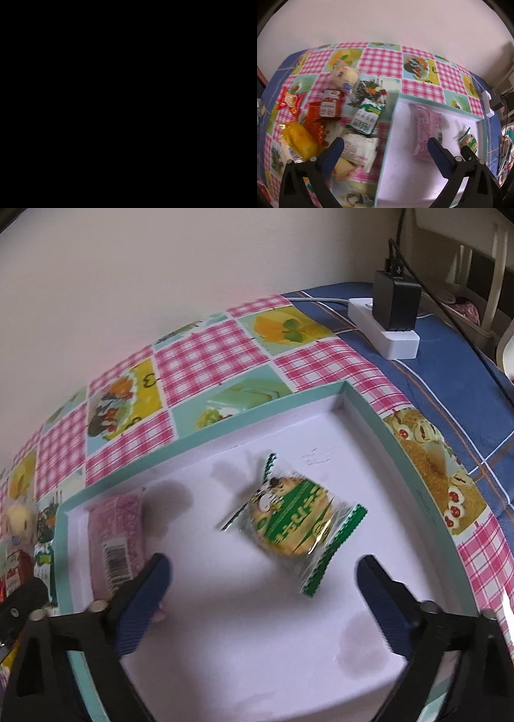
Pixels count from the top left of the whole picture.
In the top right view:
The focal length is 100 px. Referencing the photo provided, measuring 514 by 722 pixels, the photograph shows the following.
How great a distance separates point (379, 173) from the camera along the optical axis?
0.502 ft

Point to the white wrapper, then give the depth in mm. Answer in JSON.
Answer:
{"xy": [360, 149], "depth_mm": 151}

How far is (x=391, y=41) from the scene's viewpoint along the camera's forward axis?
0.982ft

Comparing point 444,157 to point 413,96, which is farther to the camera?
point 413,96

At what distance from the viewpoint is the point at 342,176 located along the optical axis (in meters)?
0.123

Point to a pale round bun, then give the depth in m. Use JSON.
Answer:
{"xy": [346, 76], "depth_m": 0.183}

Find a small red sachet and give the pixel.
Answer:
[290,101]

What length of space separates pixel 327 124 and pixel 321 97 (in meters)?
0.078

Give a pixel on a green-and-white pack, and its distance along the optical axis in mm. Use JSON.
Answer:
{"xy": [368, 119], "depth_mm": 170}

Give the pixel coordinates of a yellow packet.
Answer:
[298,141]

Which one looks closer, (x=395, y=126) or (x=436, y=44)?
(x=395, y=126)

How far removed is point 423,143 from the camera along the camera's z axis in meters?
0.148

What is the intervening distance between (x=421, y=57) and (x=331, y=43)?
36.2cm

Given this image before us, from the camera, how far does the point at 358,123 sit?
6.55 inches

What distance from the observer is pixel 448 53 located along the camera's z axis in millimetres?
288

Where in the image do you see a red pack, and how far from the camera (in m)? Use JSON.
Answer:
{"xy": [329, 107], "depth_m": 0.169}

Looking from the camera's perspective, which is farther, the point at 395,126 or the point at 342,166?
the point at 395,126

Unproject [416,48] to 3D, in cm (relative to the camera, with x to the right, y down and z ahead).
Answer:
(11.7, -23.4, 30.9)

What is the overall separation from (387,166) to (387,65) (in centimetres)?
25.1

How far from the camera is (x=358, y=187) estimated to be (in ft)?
0.446

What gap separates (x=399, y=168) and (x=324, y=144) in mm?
153

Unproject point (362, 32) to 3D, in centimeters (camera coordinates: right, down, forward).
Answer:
(-8.1, -28.5, 27.2)

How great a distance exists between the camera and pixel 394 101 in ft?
0.712
